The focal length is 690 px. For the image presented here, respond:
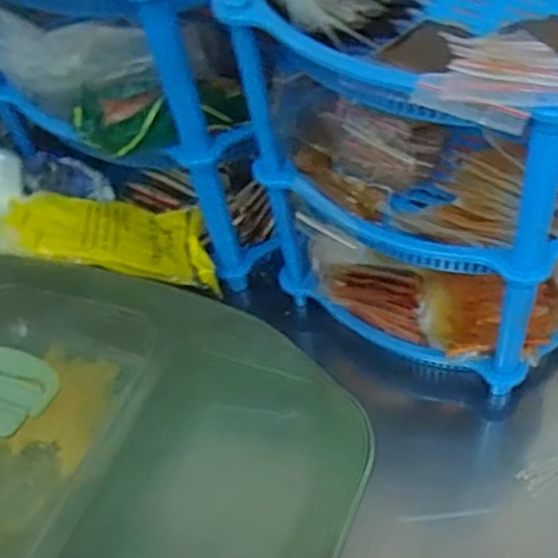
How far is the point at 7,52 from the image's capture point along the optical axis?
26.25 inches

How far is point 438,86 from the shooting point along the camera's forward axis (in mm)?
395

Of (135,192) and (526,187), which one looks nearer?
(526,187)

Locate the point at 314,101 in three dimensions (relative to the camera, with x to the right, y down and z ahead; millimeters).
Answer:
(35, -155, 631)

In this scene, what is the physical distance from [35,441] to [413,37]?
1.497 feet

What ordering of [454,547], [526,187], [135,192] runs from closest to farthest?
1. [526,187]
2. [454,547]
3. [135,192]

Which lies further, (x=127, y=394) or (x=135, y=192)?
(x=135, y=192)

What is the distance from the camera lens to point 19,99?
707mm

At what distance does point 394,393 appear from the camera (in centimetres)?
70.6

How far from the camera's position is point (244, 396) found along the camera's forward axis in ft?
2.102

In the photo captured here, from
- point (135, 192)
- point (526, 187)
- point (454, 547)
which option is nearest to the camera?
point (526, 187)

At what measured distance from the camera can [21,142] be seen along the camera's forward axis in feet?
2.521

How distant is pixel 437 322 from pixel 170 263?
0.262m

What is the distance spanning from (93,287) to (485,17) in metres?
0.364

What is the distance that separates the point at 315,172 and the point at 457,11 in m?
0.174

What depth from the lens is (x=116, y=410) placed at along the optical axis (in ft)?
1.866

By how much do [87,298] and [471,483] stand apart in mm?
416

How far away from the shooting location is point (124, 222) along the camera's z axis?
0.698 metres

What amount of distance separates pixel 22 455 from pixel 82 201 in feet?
0.822

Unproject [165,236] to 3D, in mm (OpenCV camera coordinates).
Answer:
(-108, -39, 716)

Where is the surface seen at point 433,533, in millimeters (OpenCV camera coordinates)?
(129, 213, 545)

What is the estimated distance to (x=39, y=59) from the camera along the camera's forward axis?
0.655 m
